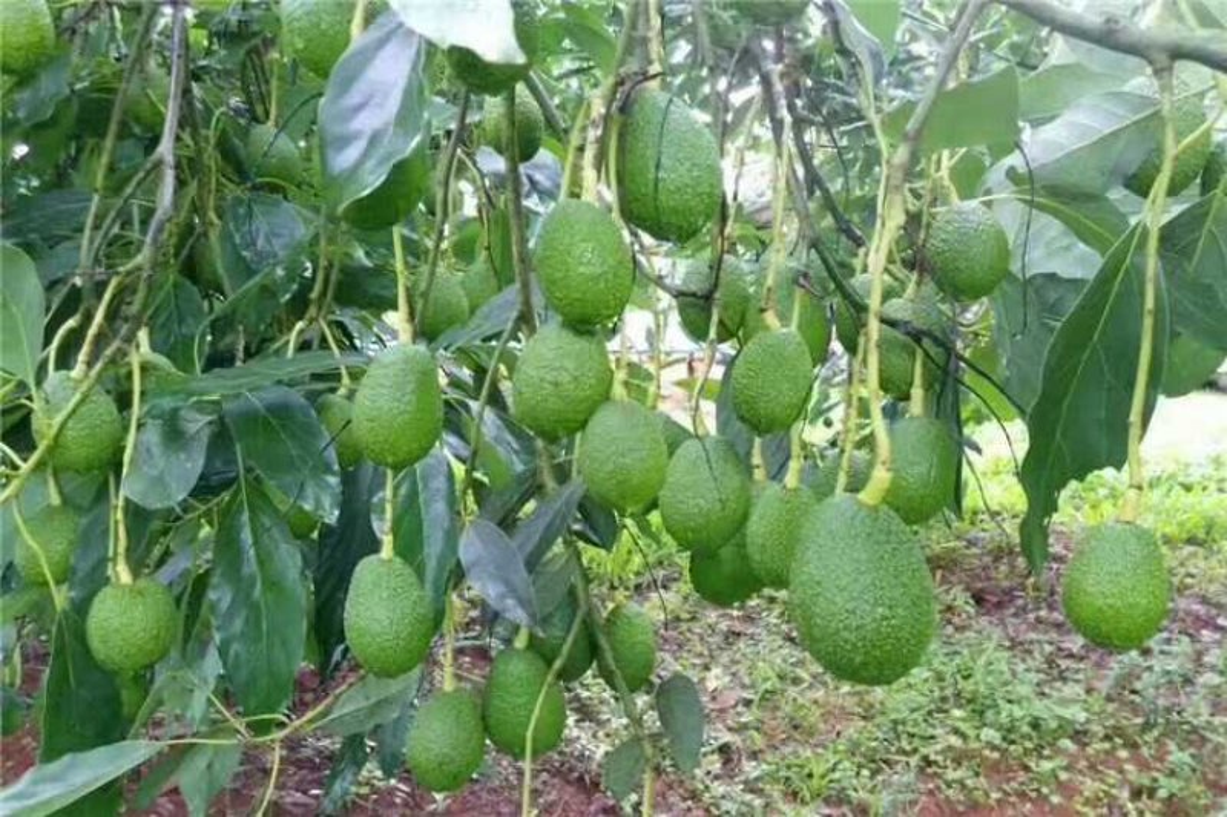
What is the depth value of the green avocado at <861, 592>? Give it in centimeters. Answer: About 98.9 cm
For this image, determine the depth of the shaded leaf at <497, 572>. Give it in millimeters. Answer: About 1255 mm
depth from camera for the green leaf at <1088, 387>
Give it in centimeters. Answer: About 122.1 cm
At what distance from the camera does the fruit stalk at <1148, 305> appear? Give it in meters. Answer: About 1.033 m
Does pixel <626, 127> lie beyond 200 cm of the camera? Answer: No
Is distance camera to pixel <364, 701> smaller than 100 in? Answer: Yes
